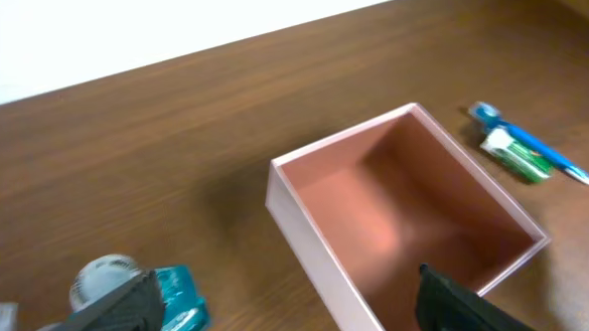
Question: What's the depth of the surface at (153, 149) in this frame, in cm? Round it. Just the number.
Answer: 42

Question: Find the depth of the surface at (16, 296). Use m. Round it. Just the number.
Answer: 0.31

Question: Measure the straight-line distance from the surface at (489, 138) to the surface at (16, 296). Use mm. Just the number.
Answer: 588

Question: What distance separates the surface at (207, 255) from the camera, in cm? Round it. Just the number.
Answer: 35

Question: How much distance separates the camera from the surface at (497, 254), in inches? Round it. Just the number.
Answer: 14

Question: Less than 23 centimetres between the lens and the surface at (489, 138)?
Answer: no

